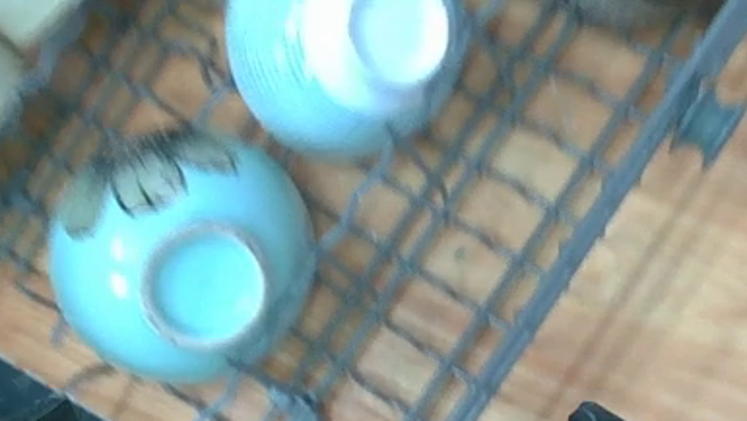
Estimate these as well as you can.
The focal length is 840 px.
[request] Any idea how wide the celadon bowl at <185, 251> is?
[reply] 11.3 cm.
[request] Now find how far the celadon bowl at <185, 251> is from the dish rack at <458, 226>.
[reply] 13.6 cm.
